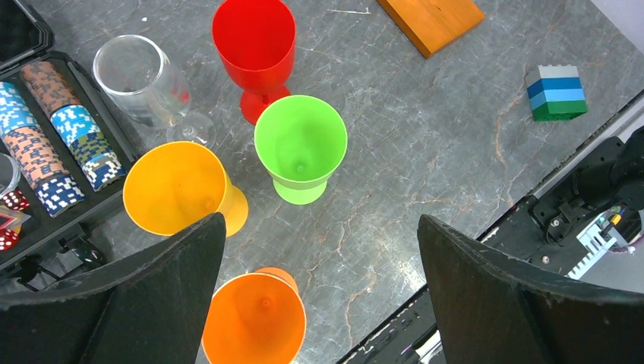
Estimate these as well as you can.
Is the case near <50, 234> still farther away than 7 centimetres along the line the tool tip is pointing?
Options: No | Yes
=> Yes
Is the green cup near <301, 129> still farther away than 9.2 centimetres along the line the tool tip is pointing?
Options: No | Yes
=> Yes
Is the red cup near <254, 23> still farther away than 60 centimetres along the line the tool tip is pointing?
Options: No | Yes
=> No
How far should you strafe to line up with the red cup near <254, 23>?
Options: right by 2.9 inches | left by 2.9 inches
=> left by 2.9 inches
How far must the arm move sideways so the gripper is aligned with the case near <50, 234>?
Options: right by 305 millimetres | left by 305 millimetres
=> left by 305 millimetres
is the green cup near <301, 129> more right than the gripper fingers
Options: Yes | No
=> No
